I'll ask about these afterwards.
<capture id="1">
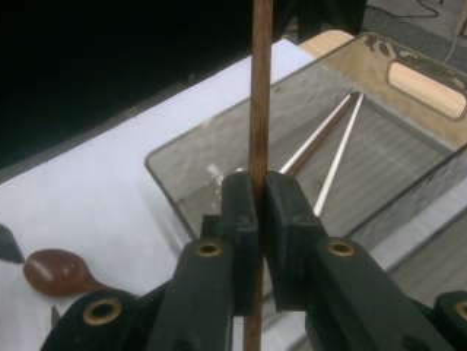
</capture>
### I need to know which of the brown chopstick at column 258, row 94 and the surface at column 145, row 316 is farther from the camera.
the brown chopstick at column 258, row 94

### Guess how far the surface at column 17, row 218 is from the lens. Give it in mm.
348 millimetres

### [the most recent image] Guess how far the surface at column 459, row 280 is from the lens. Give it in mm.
241 millimetres

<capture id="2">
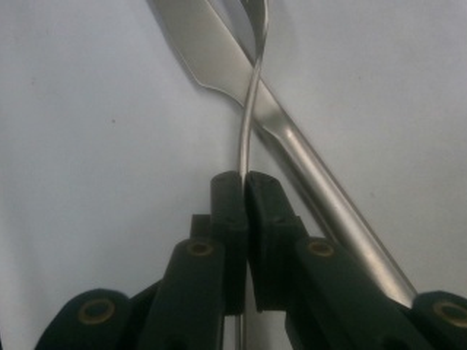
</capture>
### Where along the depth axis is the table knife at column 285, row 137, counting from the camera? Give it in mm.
118 millimetres

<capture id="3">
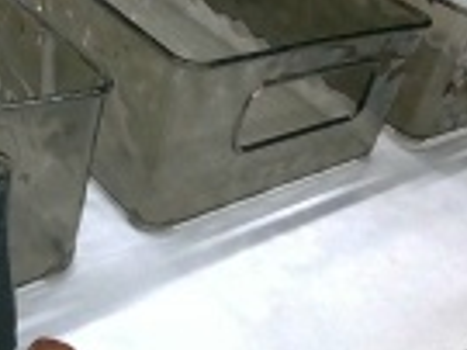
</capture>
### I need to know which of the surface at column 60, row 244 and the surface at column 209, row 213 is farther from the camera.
the surface at column 209, row 213

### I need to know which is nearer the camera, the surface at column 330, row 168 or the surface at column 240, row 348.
the surface at column 240, row 348

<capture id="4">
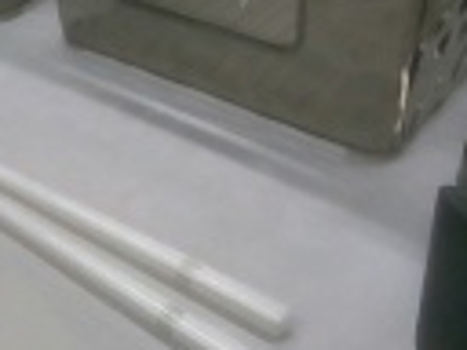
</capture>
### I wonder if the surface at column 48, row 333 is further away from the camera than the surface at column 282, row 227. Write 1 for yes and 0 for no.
0

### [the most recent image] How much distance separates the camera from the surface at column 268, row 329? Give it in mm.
218 millimetres

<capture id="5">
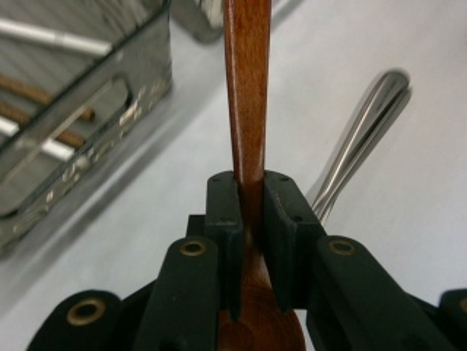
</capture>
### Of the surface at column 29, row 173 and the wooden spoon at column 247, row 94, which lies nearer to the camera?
the wooden spoon at column 247, row 94

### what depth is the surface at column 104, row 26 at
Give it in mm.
202 millimetres

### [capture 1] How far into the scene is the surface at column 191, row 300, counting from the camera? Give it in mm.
54 millimetres

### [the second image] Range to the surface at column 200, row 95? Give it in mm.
121 millimetres

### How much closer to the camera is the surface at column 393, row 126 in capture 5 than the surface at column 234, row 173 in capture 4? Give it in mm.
49 millimetres

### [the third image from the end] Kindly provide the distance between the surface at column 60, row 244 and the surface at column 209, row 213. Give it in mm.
77 millimetres

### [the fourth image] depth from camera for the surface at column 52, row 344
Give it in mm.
213 millimetres

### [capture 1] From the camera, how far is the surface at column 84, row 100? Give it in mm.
1175 millimetres

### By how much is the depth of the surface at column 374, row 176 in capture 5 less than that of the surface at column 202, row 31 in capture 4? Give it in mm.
69 millimetres

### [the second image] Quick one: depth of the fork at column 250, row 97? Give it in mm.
120 millimetres

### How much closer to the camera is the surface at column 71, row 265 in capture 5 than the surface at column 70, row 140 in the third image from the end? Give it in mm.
53 millimetres

